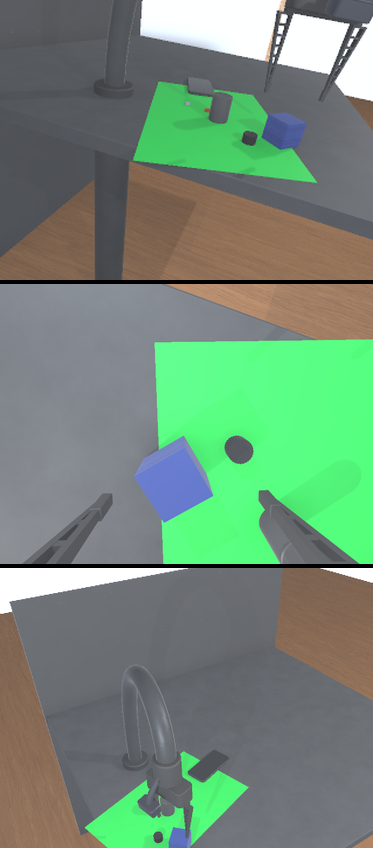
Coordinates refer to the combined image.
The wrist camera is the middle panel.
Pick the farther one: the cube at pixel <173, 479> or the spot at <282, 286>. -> Looks like the spot at <282, 286>.
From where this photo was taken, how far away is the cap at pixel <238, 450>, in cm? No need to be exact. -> The depth is 21 cm.
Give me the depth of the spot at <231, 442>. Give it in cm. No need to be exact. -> It's about 21 cm away.
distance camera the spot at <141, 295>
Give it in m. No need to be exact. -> 0.20 m, roughly.
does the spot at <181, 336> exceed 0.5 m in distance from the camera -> no
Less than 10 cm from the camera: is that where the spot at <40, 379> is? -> no
